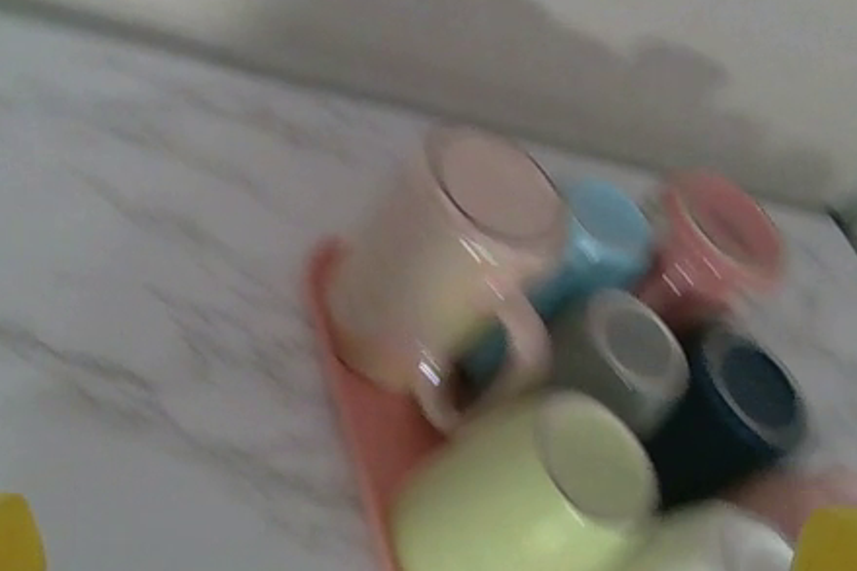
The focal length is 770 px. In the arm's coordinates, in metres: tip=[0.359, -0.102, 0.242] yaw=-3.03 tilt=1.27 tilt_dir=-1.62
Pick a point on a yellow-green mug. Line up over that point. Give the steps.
Yellow-green mug: pixel (526, 509)
Spot straight below the gripper: below the image
Error right in the image ≈ 0.114 m
Error up in the image ≈ 0.089 m
Image right, in the arm's axes = (cos(yaw), sin(yaw)) = (cos(-3.03), sin(-3.03)) = (-0.994, -0.111)
Image up, in the arm's axes = (-sin(yaw), cos(yaw)) = (0.111, -0.994)
Move = error right × image right + error up × image up = 0.114 × (-0.994, -0.111) + 0.089 × (0.111, -0.994) = (-0.103, -0.101) m
Target = tip + move = (0.359, -0.102) + (-0.103, -0.101) = (0.256, -0.203) m
Distance to move = √((-0.103)² + (-0.101)²) = 0.144 m
Lined up to begin with (within 0.02 m)? 0.144 ≥ 0.02, so no
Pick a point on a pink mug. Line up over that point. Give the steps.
Pink mug: pixel (717, 248)
Spot straight below the gripper: below the image
Error right in the image ≈ 0.230 m
Error up in the image ≈ 0.251 m
Image right, in the arm's axes = (cos(yaw), sin(yaw)) = (cos(-3.03), sin(-3.03)) = (-0.994, -0.111)
Image up, in the arm's axes = (-sin(yaw), cos(yaw)) = (0.111, -0.994)
Move = error right × image right + error up × image up = 0.230 × (-0.994, -0.111) + 0.251 × (0.111, -0.994) = (-0.201, -0.275) m
Target = tip + move = (0.359, -0.102) + (-0.201, -0.275) = (0.158, -0.377) m
Distance to move = √((-0.201)² + (-0.275)²) = 0.341 m
Lined up to begin with (within 0.02 m)? 0.341 ≥ 0.02, so no
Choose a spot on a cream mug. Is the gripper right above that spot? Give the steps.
Cream mug: pixel (472, 223)
Spot straight below the gripper: below the image
Error right in the image ≈ 0.078 m
Error up in the image ≈ 0.199 m
Image right, in the arm's axes = (cos(yaw), sin(yaw)) = (cos(-3.03), sin(-3.03)) = (-0.994, -0.111)
Image up, in the arm's axes = (-sin(yaw), cos(yaw)) = (0.111, -0.994)
Move = error right × image right + error up × image up = 0.078 × (-0.994, -0.111) + 0.199 × (0.111, -0.994) = (-0.055, -0.206) m
Target = tip + move = (0.359, -0.102) + (-0.055, -0.206) = (0.304, -0.308) m
Distance to move = √((-0.055)² + (-0.206)²) = 0.213 m
Lined up (within 0.02 m)? 0.213 ≥ 0.02, so no
